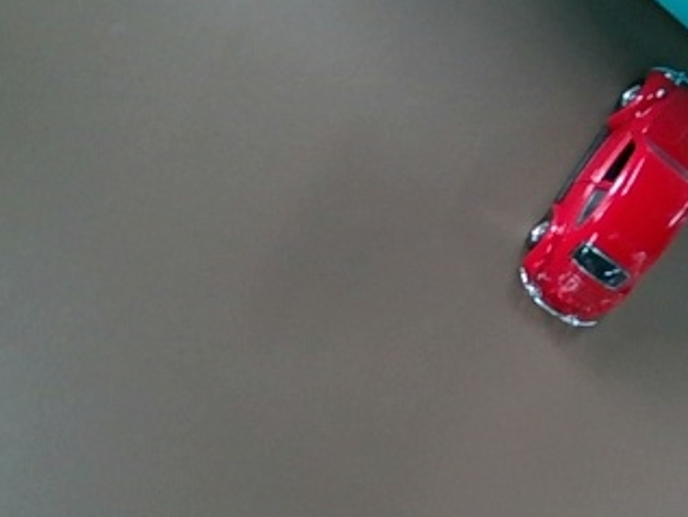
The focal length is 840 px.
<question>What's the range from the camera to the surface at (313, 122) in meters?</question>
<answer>0.345m</answer>
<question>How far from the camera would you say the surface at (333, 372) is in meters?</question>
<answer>0.350m</answer>
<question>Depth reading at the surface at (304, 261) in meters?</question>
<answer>0.346m</answer>
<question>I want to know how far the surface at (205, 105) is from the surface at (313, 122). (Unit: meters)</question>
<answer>0.043m</answer>
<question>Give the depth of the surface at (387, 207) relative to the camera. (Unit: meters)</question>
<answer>0.351m</answer>
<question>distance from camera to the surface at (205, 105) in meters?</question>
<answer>0.338m</answer>
